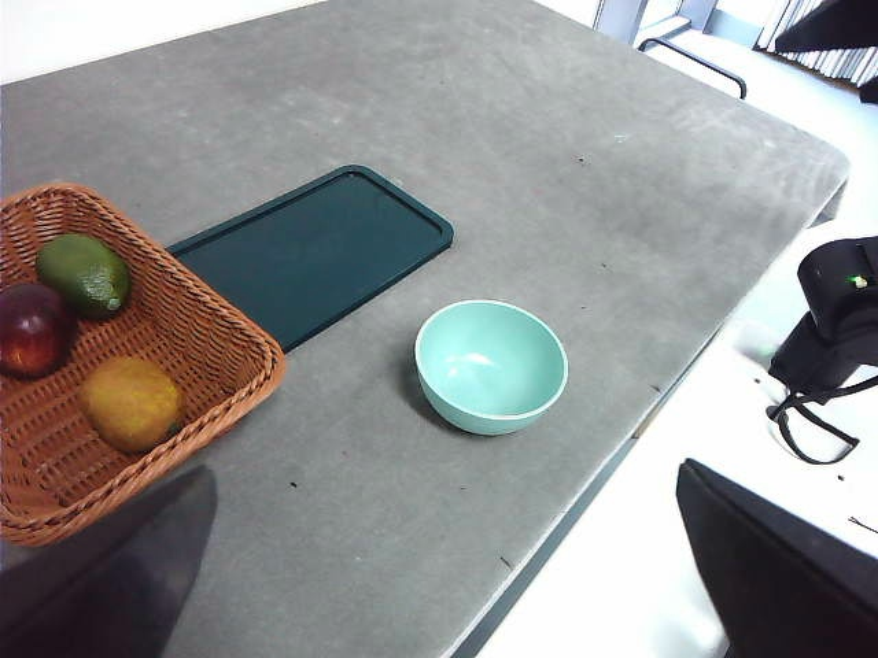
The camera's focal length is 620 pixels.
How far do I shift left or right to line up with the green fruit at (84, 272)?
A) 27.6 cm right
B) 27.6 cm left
B) 27.6 cm left
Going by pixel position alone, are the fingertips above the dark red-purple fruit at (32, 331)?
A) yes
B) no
B) no
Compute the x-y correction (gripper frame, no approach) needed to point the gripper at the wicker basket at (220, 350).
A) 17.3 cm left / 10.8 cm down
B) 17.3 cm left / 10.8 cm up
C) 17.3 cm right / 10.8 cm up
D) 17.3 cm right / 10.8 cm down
A) 17.3 cm left / 10.8 cm down
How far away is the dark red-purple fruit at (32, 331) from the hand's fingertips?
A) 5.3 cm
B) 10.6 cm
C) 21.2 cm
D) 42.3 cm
D) 42.3 cm
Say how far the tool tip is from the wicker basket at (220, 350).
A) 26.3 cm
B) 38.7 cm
B) 38.7 cm
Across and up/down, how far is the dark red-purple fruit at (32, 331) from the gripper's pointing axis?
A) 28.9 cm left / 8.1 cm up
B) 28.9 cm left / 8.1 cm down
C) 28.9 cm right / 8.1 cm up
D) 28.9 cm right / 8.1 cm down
B) 28.9 cm left / 8.1 cm down
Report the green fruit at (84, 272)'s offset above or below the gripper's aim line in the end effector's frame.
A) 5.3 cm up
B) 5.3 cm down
B) 5.3 cm down
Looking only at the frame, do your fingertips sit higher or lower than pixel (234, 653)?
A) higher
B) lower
A) higher
